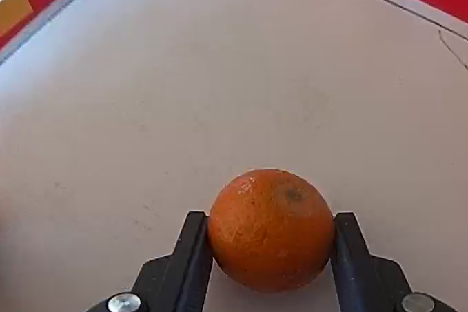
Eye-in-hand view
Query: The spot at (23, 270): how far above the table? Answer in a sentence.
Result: Measured up from the table, the spot at (23, 270) is at 0 mm.
